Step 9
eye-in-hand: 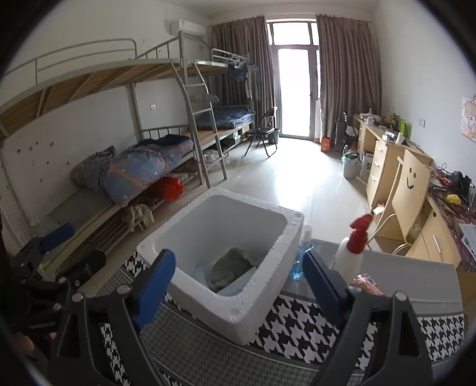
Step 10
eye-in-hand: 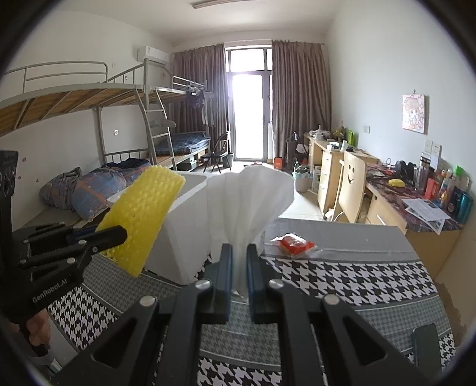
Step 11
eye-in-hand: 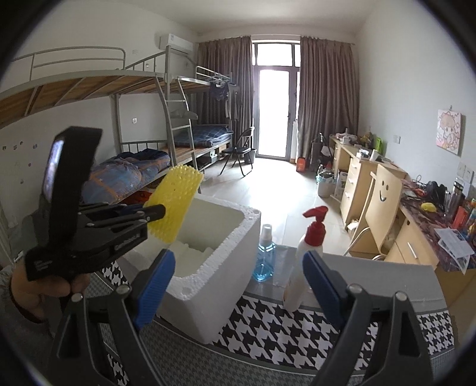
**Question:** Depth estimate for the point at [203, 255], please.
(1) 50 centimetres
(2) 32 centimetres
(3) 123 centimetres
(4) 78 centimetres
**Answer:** 2

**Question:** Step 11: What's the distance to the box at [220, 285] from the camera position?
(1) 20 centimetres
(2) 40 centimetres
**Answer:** 1

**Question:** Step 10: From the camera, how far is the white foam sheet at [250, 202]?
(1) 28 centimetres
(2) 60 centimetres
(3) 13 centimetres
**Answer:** 3

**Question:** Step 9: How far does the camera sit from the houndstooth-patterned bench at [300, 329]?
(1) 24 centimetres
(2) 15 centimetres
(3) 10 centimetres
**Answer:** 1

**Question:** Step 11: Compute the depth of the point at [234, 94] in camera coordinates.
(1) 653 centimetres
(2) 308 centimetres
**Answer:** 2

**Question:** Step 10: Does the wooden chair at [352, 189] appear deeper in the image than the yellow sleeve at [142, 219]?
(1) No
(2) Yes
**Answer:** 2

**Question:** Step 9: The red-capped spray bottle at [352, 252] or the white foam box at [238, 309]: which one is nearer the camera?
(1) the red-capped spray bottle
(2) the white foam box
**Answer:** 2

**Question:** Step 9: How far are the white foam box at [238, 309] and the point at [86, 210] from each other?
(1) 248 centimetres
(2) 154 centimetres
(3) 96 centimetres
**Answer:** 2

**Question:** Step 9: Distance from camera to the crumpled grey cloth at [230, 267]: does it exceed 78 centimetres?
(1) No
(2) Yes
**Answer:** 1

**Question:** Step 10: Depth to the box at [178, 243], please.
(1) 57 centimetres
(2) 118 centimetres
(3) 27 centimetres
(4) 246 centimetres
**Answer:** 3

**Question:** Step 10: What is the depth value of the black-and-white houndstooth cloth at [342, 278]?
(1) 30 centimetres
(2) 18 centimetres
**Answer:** 1

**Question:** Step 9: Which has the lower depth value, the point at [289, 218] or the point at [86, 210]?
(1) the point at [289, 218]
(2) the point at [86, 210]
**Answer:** 1

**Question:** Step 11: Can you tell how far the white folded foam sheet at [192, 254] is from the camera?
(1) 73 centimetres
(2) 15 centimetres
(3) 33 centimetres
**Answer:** 3

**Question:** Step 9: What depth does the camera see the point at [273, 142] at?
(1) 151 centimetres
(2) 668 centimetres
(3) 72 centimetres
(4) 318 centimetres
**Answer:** 4

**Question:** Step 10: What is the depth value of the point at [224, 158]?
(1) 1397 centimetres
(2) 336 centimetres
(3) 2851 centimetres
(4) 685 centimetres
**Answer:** 2

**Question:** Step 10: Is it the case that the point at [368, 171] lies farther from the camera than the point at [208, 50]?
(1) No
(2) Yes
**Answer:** 1

